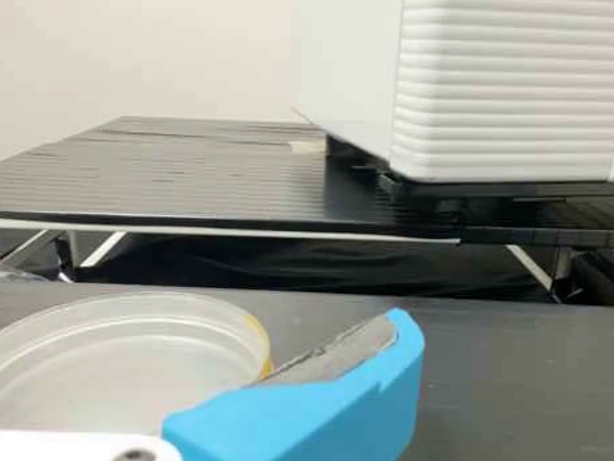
How far does the camera sit from pixel 573,348, in centimetres?
24.1 centimetres
what depth is pixel 61,21 at
Measure in centimetres.
105.3 centimetres
For my depth test, please say which of pixel 478,133 and pixel 265,149 is the farther object.
Pixel 265,149
Pixel 24,295 closer than 21 centimetres to the lens? (yes/no)
No
How long would a straight line from pixel 265,149 to pixel 24,295 be, in centimetres?
43.4 centimetres
Along the viewing direction, how far away is pixel 285,344, in centimetres?
24.2 centimetres
In this picture, how far from the camera is pixel 7,156, in centimetres?
112.9 centimetres
